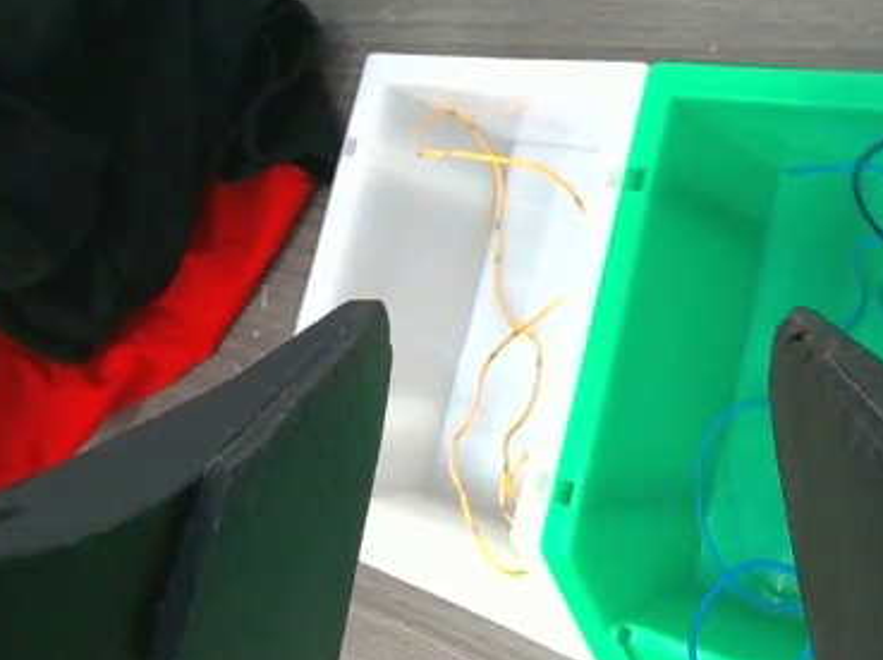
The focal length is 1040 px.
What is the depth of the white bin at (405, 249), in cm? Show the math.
Physical span ≈ 18.2 cm
Opposite edges: (436, 594), (485, 60)
Span in the image = √((485 − 436)² + (594 − 60)²) = 536 px
Depth = focal length × physical span ÷ span in the image = 1040 × 18.2 ÷ 536 = 35.3 cm
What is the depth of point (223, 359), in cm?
49.8
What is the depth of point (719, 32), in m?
0.385
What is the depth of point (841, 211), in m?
0.338
